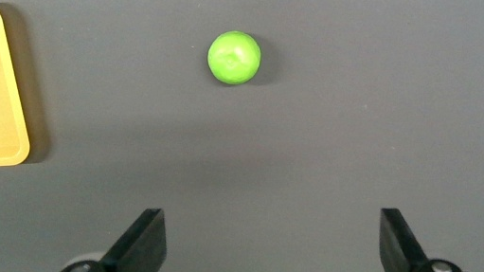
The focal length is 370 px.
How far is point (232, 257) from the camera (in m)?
0.651
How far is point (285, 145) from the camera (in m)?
0.606
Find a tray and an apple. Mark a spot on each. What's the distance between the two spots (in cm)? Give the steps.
Tray: at (3, 100), depth ≈ 59.1 cm
Apple: at (233, 58), depth ≈ 50.5 cm
Difference across the image ≈ 39.4 cm
Depth difference = 59.1 - 50.5 = 8.6 cm
Total distance = √(difference across the image² + depth difference²) = √(39.4² + 8.6²) = 40.3 cm
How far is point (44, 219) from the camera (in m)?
0.636
